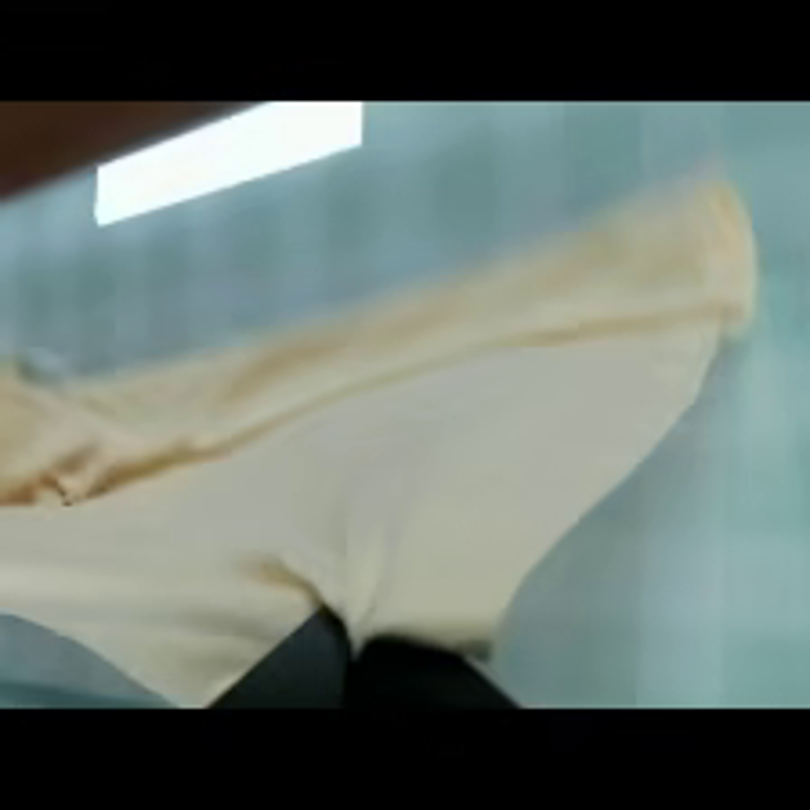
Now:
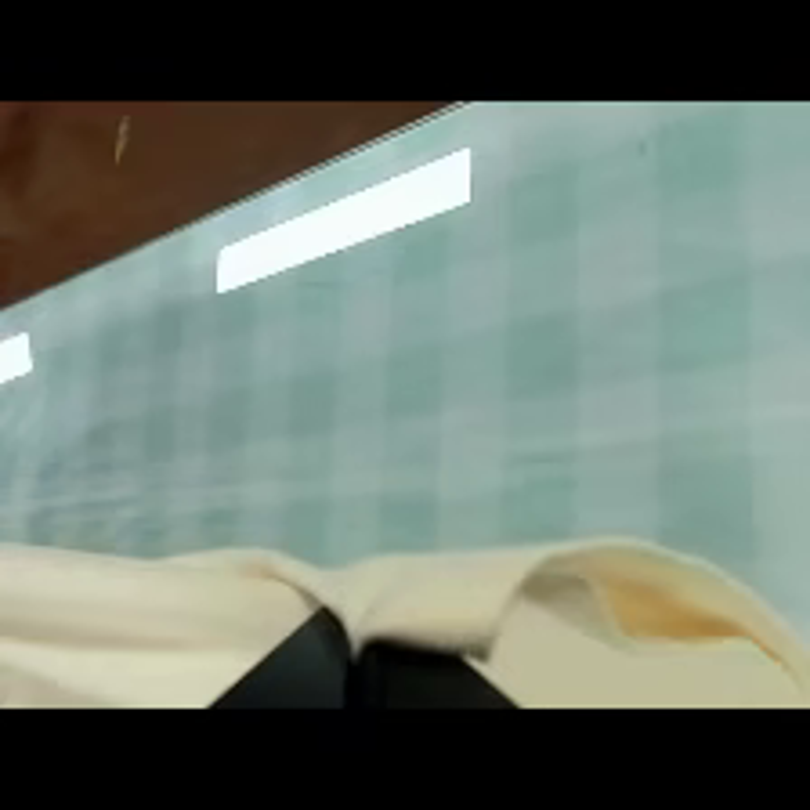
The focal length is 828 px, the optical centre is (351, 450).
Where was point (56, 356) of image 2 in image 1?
out of view
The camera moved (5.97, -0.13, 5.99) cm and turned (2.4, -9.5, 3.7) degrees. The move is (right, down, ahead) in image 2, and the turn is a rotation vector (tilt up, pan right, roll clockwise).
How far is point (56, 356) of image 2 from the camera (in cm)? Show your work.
In image 1: out of view, so can't triangulate
Estimated depth ≈ 73.8 cm
